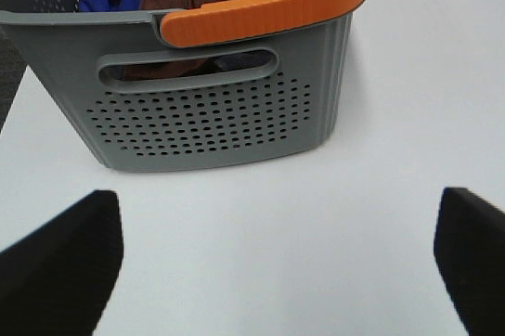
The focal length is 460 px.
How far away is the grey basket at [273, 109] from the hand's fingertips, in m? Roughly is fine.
0.24
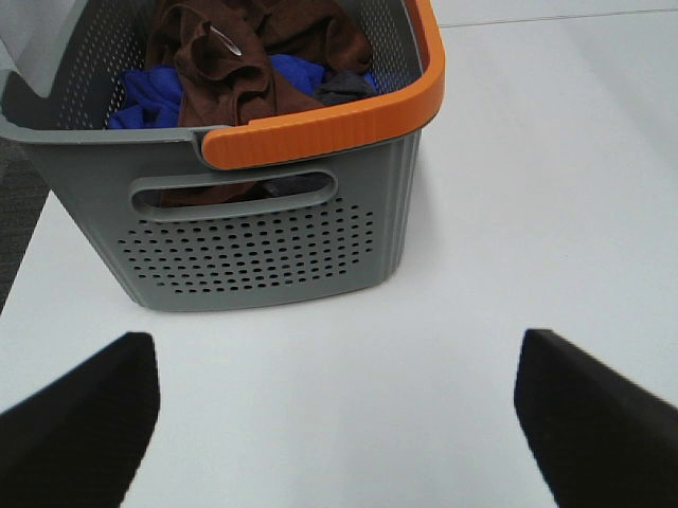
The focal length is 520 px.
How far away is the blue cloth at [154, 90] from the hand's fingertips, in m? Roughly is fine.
0.41
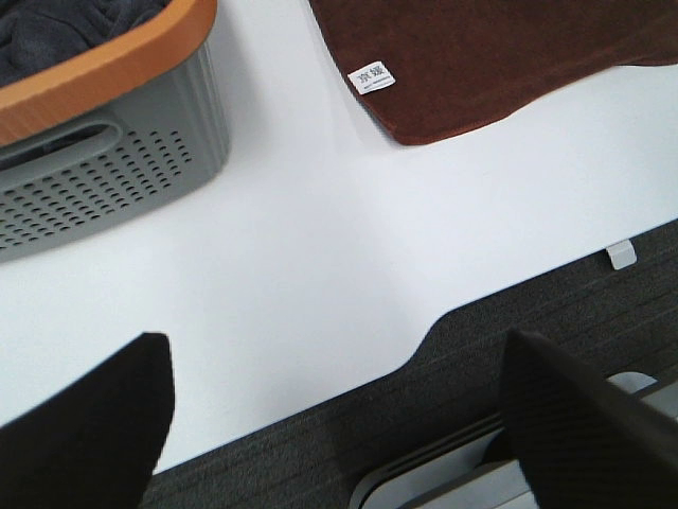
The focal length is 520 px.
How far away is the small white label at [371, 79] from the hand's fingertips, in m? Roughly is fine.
0.36
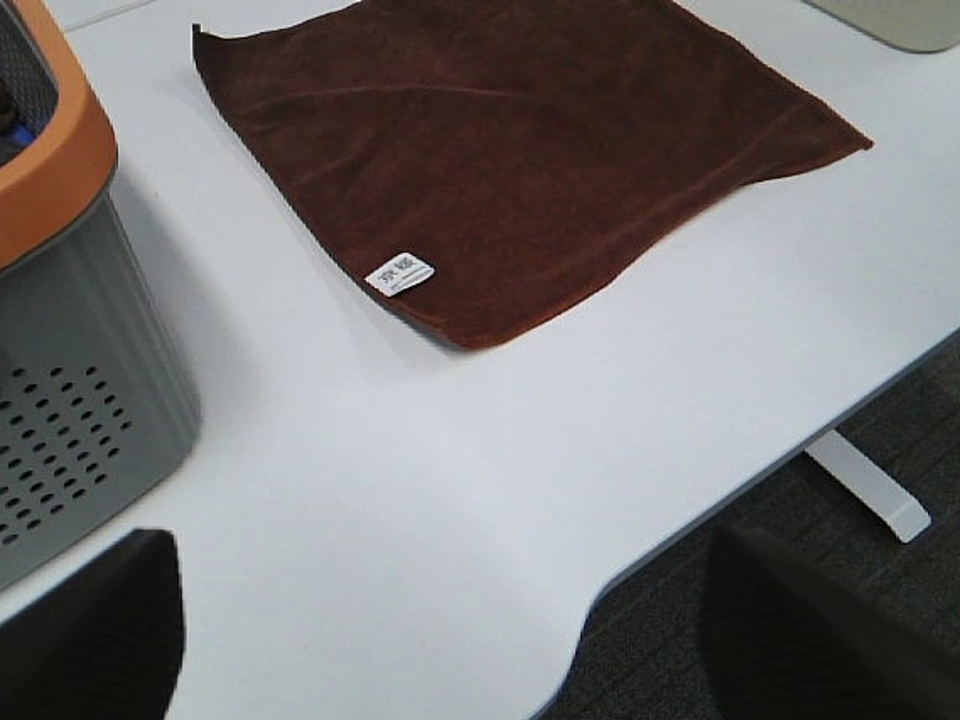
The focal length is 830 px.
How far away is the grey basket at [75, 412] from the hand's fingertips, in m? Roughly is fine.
0.25
